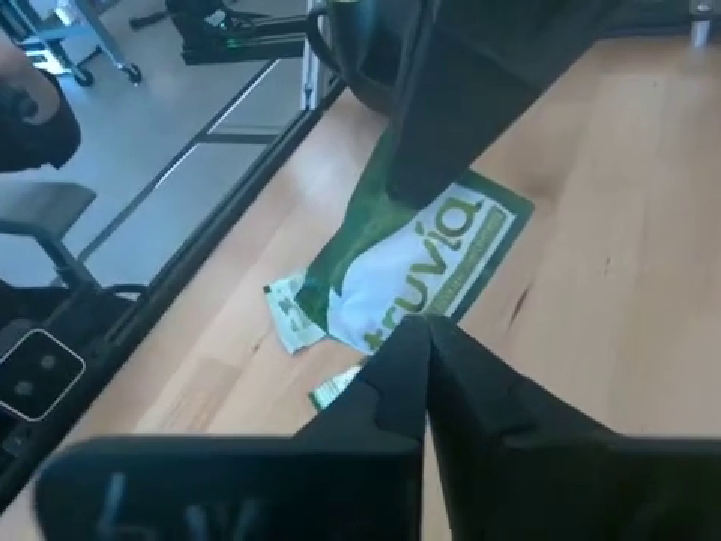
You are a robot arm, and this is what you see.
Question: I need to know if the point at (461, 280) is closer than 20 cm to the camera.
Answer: yes

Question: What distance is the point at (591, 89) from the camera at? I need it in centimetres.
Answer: Depth: 36.6 cm.

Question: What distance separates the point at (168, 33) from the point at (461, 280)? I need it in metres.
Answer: roughly 4.219 m

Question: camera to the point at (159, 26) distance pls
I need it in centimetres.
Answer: That's 385.6 cm.

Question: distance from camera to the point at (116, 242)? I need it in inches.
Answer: 75.9 in, roughly.

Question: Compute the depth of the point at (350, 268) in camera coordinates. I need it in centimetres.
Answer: It's 11.2 cm away.

